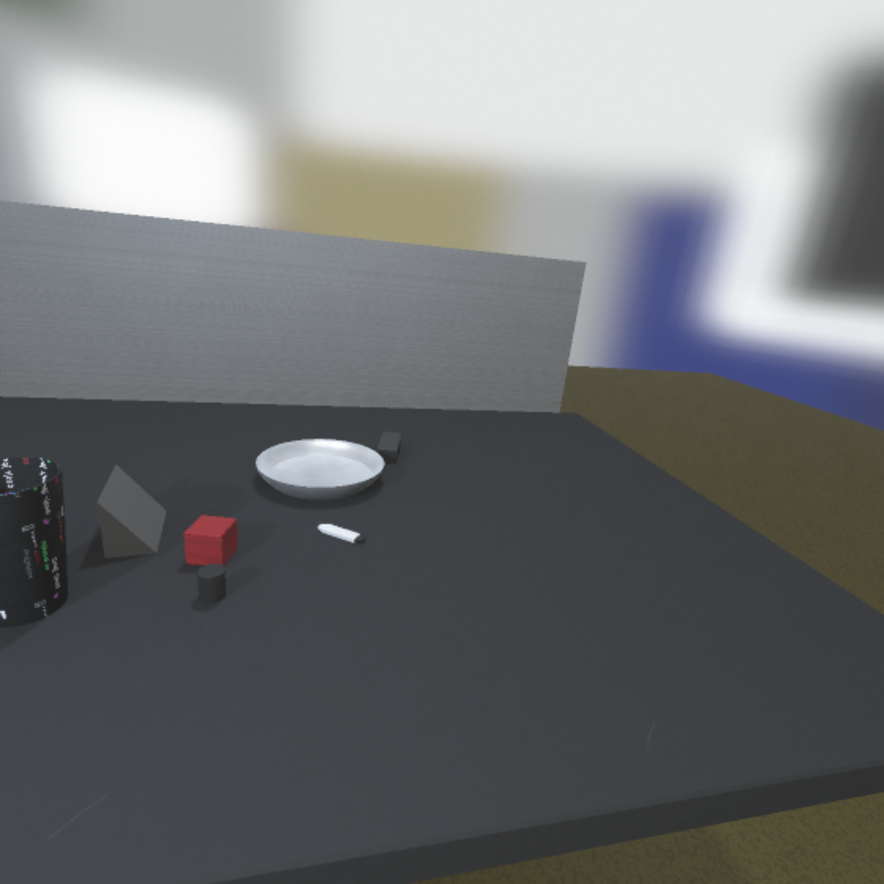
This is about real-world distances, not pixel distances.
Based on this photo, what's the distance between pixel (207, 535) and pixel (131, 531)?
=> roughly 6.7 centimetres
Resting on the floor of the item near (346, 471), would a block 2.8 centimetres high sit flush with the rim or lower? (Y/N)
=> N
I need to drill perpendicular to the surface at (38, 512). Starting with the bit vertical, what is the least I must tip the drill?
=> roughly 86 degrees
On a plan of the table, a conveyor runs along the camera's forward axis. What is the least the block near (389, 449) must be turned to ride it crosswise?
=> roughly 90 degrees
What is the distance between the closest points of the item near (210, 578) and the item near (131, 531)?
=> roughly 7.5 centimetres
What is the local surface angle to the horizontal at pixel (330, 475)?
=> roughly 0 degrees
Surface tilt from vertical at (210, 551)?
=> roughly 0 degrees
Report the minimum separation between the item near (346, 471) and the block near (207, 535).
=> roughly 9.4 centimetres
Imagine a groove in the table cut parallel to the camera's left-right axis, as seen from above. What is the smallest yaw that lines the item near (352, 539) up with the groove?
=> roughly 23 degrees
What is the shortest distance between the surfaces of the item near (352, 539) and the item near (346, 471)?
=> roughly 4.7 centimetres
